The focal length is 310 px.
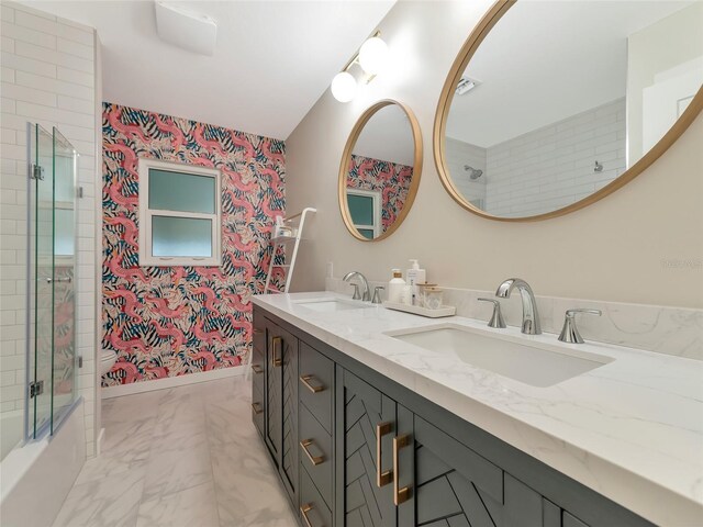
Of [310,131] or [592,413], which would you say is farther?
[310,131]

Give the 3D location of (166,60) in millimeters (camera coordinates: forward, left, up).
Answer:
(2066, 1247, 1365)

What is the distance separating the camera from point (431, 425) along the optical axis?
1.84ft

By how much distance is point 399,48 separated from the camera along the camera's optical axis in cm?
158

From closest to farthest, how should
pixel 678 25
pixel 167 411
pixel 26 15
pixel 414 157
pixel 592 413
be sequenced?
pixel 592 413
pixel 678 25
pixel 414 157
pixel 26 15
pixel 167 411

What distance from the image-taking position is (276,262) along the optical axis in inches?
130

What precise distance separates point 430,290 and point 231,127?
2.75 meters

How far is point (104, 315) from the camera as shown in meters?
2.57

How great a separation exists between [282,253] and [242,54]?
183 cm

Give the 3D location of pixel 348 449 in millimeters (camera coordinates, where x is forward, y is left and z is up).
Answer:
(835, 7, -507)

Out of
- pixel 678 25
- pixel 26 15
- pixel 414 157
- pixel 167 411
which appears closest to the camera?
pixel 678 25

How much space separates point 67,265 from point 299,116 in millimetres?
2087

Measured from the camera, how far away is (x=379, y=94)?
174cm

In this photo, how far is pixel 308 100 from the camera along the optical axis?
256 cm

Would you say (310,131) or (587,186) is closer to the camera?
(587,186)

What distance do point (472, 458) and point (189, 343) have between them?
117 inches

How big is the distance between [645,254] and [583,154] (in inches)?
12.5

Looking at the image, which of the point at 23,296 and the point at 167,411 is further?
the point at 167,411

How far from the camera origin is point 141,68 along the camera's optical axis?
214 cm

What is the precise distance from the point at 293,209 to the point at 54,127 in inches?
70.4

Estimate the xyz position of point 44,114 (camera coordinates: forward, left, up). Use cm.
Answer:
(174, 174, 85)

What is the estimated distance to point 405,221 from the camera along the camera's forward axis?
5.02 ft

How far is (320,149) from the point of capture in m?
2.50
